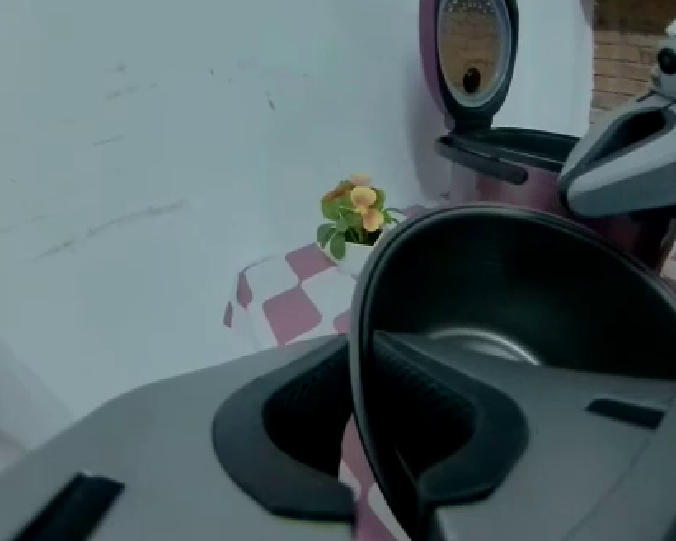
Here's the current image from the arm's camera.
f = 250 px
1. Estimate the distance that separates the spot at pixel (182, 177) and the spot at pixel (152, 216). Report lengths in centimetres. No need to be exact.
Estimated: 7 centimetres.
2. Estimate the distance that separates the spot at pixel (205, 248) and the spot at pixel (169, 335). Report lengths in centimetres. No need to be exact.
Estimated: 19 centimetres.
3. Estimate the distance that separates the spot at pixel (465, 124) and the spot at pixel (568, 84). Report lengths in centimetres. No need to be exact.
Estimated: 56 centimetres.
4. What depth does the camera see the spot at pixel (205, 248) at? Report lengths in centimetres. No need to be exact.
Maybe 37 centimetres.
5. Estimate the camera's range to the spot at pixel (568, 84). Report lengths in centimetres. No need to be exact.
Looks like 43 centimetres.
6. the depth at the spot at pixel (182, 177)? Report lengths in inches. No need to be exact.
Roughly 12 inches from the viewpoint.
